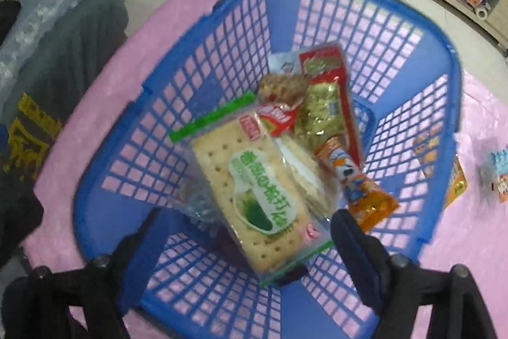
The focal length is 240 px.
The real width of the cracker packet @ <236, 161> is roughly 55 millimetres.
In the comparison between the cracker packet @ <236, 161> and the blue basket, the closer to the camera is the blue basket.
